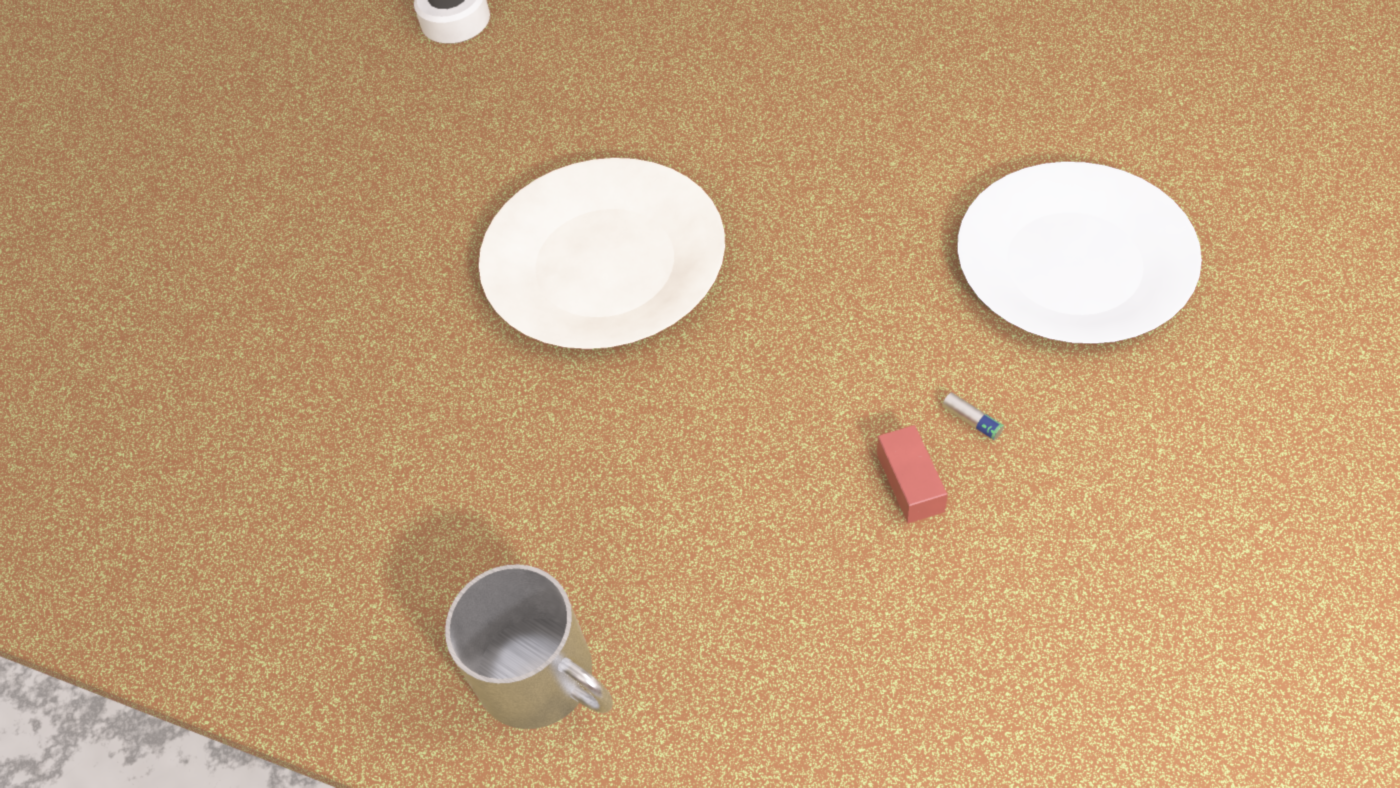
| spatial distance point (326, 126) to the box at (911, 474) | 70 cm. |
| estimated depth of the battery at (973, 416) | 102 cm. |
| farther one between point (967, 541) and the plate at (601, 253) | The plate at (601, 253). |
